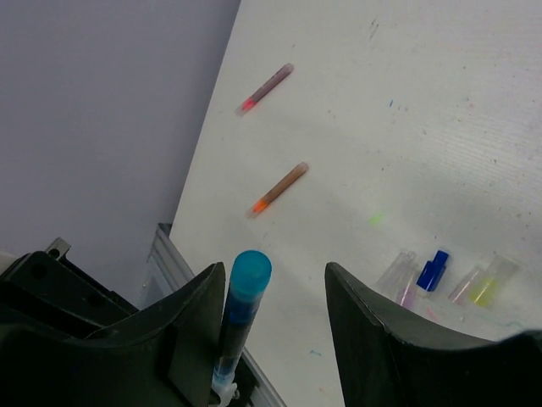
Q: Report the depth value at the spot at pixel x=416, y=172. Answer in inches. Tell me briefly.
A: The range from the camera to the spot at pixel x=416, y=172 is 11.6 inches.
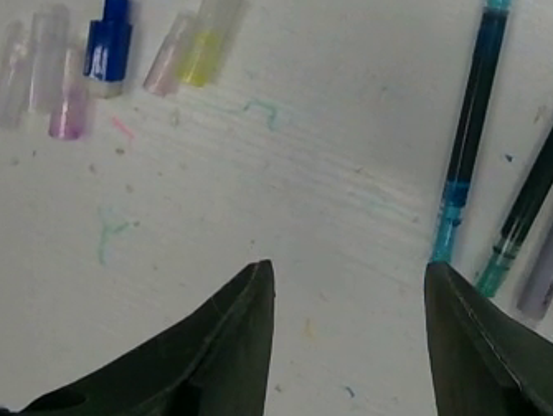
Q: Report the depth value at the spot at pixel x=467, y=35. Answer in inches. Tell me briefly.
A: The range from the camera to the spot at pixel x=467, y=35 is 9.0 inches.
